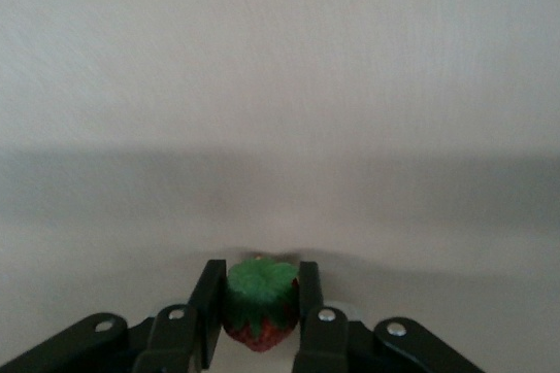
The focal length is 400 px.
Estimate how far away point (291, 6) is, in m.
0.163
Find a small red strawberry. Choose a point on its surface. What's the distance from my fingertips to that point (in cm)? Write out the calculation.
Where the fingertips would meet: pixel (261, 299), depth ≈ 16.4 cm
Small red strawberry: pixel (261, 298), depth ≈ 13.6 cm
Ahead = object depth − fingertip depth = 13.6 − 16.4 = -2.8 cm
Right of the fingertips ≈ 0.2 cm
Down from the fingertips ≈ -1.1 cm
Total distance = √(ahead² + right² + down²) = √((-2.8)² + 0.2² + (-1.1)²) = 3.0 cm
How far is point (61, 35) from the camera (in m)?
0.166
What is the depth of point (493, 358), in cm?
17.3
